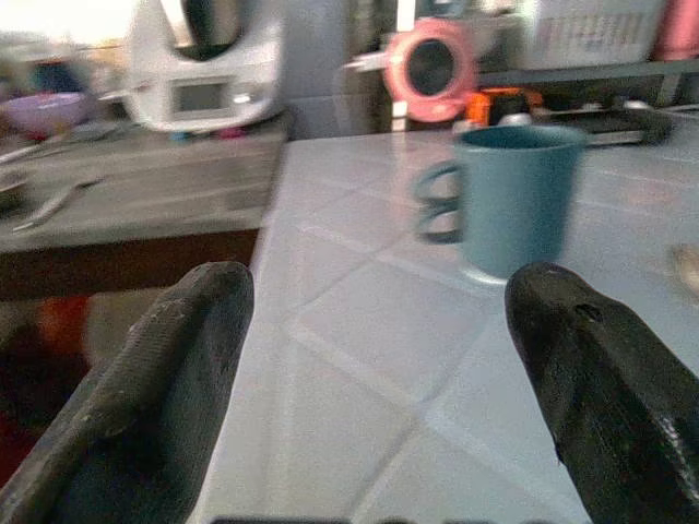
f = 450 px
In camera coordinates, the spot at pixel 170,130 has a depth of 774 mm.
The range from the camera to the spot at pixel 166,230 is 452 mm.
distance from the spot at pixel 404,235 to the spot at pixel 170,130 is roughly 577 mm
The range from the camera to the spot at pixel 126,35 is 813 mm.
